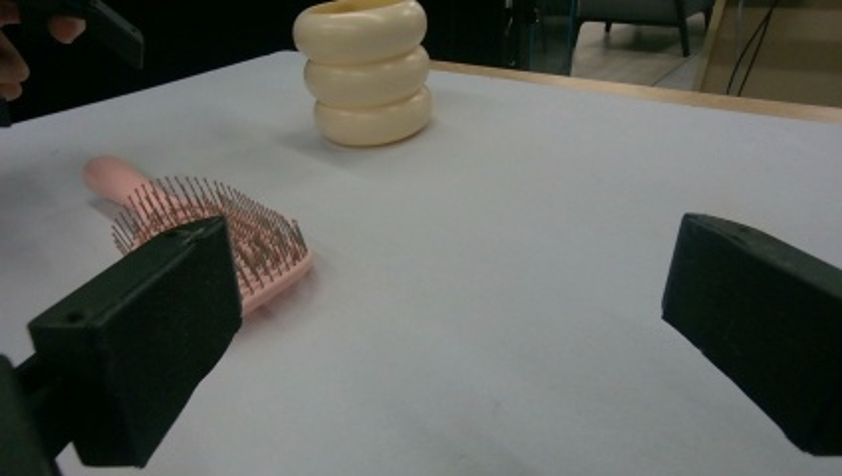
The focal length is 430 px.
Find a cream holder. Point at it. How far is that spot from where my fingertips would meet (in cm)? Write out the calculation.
Where the fingertips would meet: pixel (454, 263), depth ≈ 11.2 cm
Cream holder: pixel (366, 70), depth ≈ 31.5 cm
Ahead = object depth − fingertip depth = 31.5 − 11.2 = 20.3 cm
Right of the fingertips ≈ -4.8 cm
Down from the fingertips ≈ -12.9 cm
Distance = √(ahead² + right² + down²) = √(20.3² + (-4.8)² + (-12.9)²) = 24.5 cm
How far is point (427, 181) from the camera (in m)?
0.297
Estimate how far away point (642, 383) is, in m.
0.154
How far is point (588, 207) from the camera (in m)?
0.252
